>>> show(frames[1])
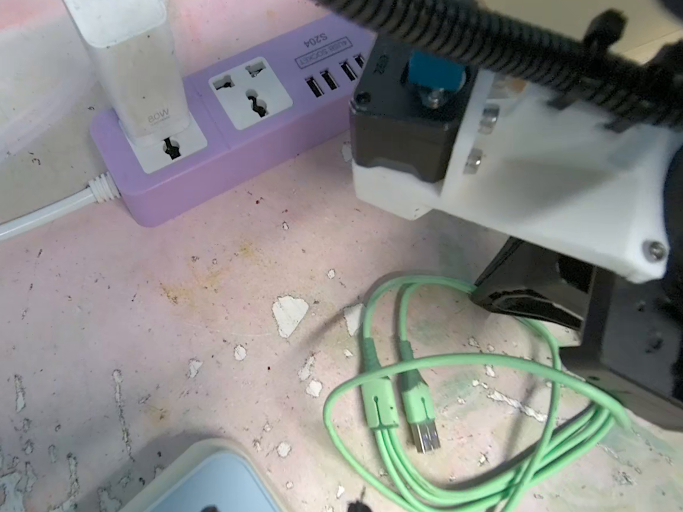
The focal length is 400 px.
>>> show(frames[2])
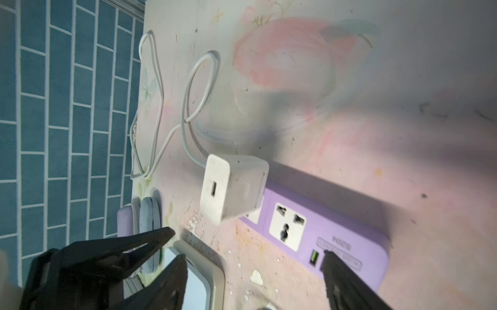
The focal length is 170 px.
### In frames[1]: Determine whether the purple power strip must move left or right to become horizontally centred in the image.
right

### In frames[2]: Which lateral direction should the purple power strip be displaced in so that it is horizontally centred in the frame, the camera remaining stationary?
left

